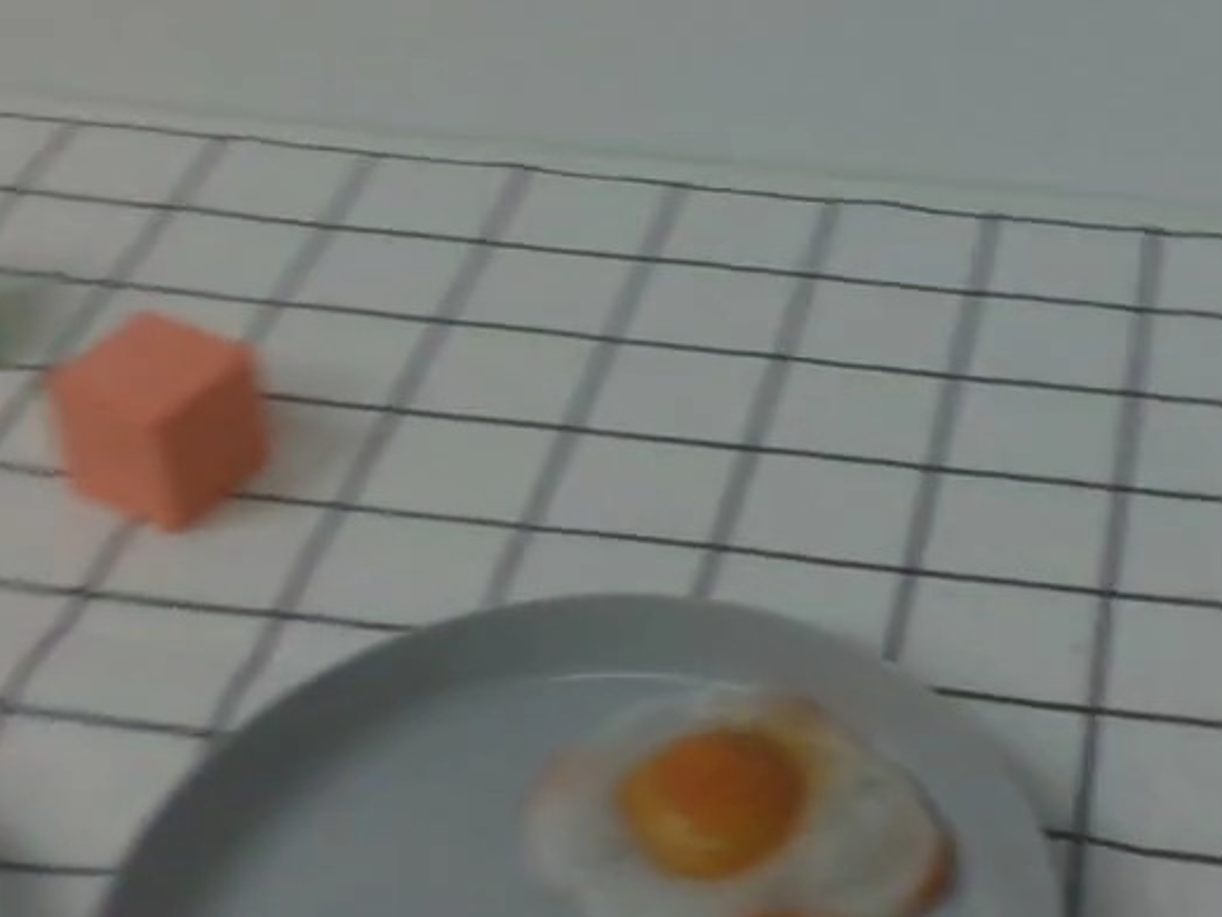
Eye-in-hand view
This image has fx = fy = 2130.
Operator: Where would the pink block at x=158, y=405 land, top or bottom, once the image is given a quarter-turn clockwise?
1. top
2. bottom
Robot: 1
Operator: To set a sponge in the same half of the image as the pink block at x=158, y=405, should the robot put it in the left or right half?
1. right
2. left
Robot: 2
